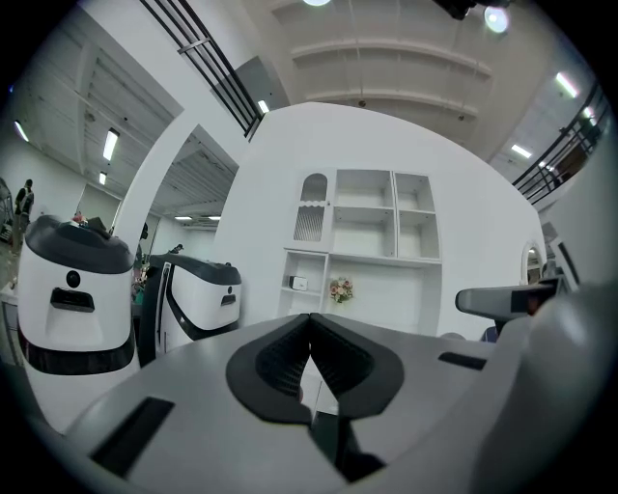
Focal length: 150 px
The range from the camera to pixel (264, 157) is 1576mm.
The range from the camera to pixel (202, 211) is 3595mm.
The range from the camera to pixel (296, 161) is 1413mm.
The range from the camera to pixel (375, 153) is 1206mm.
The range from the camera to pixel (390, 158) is 1155mm.
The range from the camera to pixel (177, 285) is 658mm.
